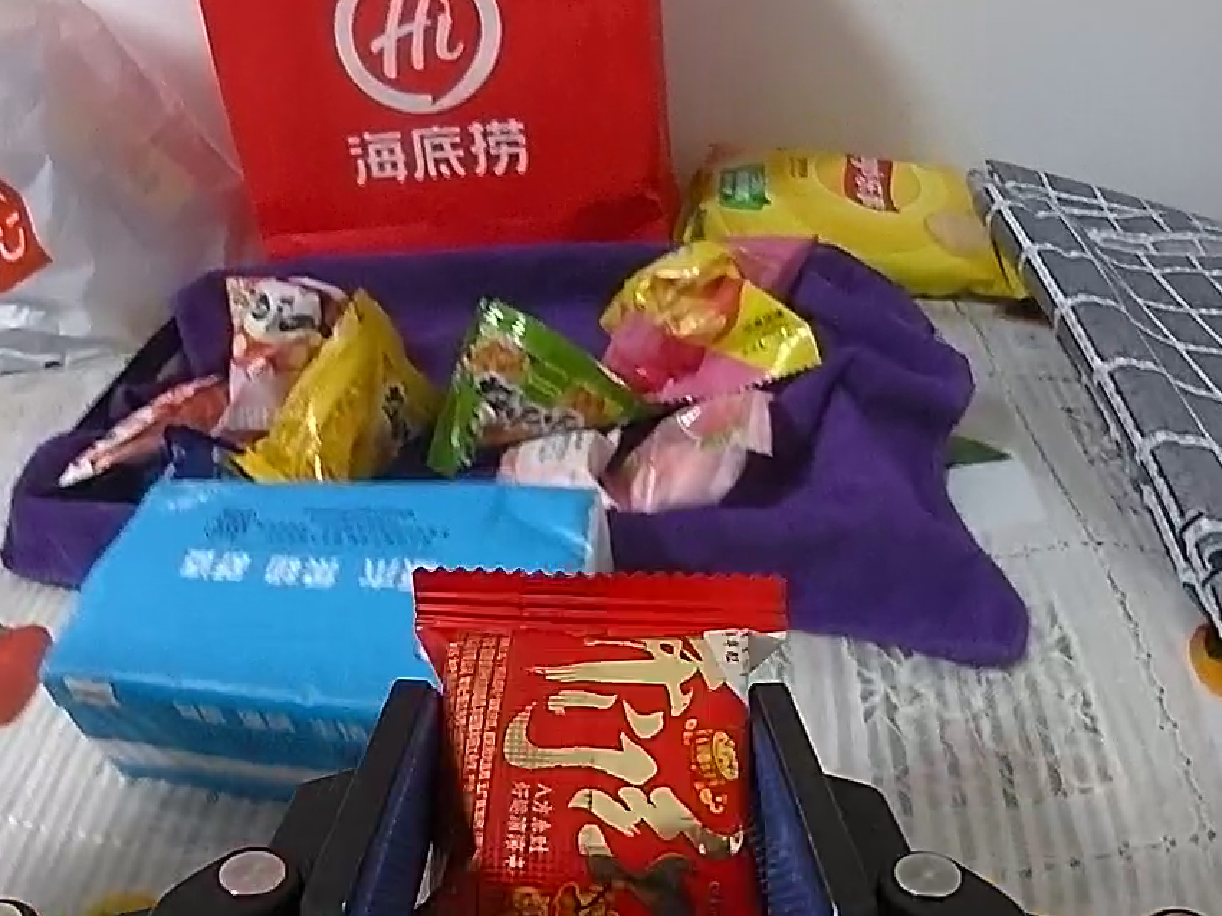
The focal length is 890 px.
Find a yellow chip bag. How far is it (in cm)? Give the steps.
Location: (360, 401)
Endpoints: (297, 378), (399, 451)
Apparent size = sqrt((399 - 297)^2 + (451 - 378)^2) = 125 px
Actual size: about 4.8 cm
Distance = focal length * actual size / apparent size = 890 * 4.8 / 125 = 34.2 cm
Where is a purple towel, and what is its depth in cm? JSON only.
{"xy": [847, 511], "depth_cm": 26.4}
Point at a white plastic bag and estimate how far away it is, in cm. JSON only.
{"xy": [9, 161], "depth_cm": 37.7}
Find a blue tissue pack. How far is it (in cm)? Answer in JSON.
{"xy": [232, 647], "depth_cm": 21.3}
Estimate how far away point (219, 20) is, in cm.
37.5
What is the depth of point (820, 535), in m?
0.26
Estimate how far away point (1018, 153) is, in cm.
49.5
